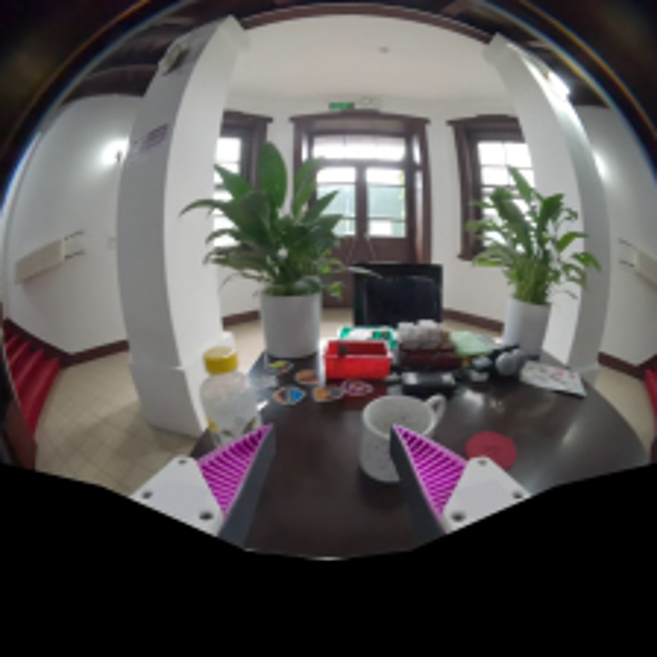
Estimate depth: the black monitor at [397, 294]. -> Approx. 1.067 meters
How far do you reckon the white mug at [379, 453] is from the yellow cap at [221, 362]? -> Approx. 0.202 meters
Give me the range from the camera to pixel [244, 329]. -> Approx. 3.097 meters
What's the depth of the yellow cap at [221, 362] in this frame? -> Approx. 0.252 meters
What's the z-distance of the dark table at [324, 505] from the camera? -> Approx. 0.246 meters
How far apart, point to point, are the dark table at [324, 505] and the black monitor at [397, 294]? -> Approx. 0.940 meters
